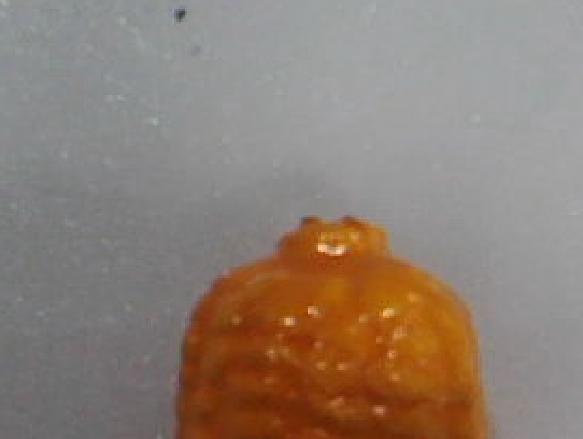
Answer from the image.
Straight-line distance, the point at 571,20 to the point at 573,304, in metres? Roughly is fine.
approximately 0.05 m
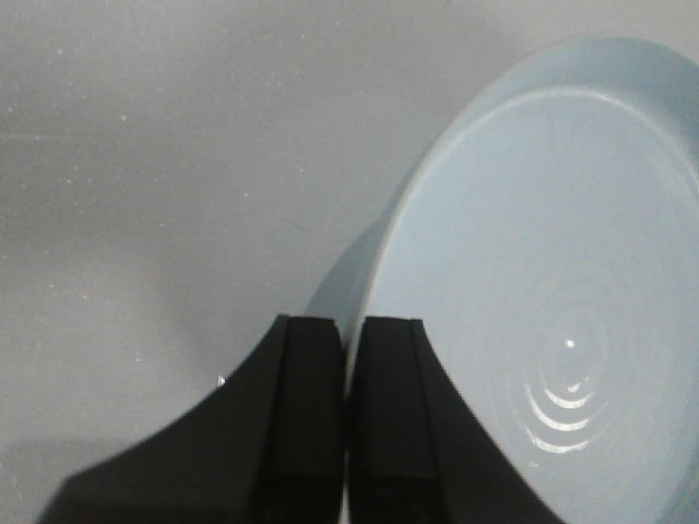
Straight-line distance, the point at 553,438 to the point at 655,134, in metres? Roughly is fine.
approximately 0.10 m
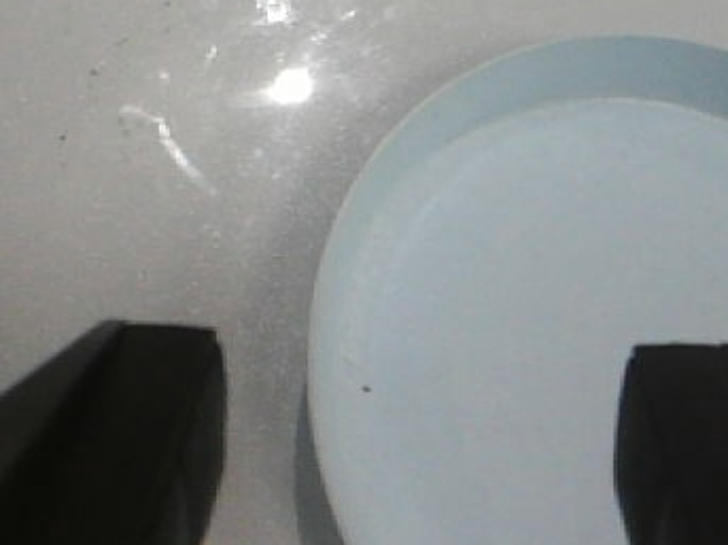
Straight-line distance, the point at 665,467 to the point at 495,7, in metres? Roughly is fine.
approximately 0.23 m
